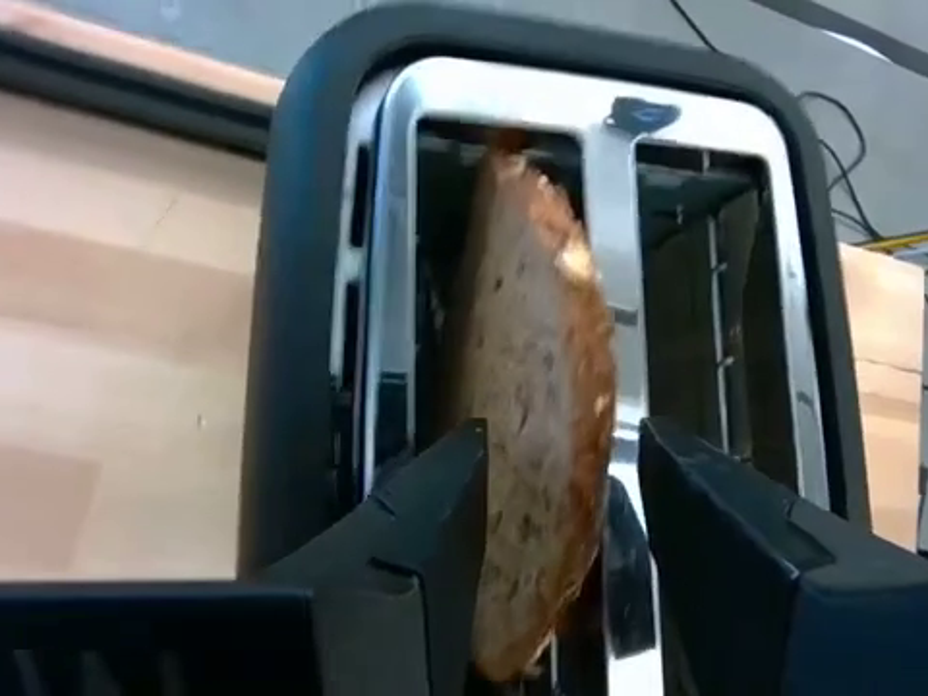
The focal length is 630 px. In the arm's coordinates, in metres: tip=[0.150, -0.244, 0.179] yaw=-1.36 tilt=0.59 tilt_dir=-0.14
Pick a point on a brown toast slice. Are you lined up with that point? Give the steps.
Brown toast slice: pixel (532, 368)
Where the gripper would land: (577, 454)
Offset right in the image ≈ -0.007 m
Offset up in the image ≈ 0.017 m
Image right, in the arm's axes = (cos(yaw), sin(yaw)) = (cos(-1.36), sin(-1.36)) = (0.209, -0.978)
Image up, in the arm's axes = (-sin(yaw), cos(yaw)) = (0.978, 0.209)
Move = offset right × image right + offset up × image up = -0.007 × (0.209, -0.978) + 0.017 × (0.978, 0.209) = (0.015, 0.010) m
Target = tip + move = (0.150, -0.244) + (0.015, 0.010) = (0.165, -0.234) m
Distance to move = √(0.015² + 0.010²) = 0.018 m
Lined up (within 0.02 m)? 0.018 < 0.02, so yes
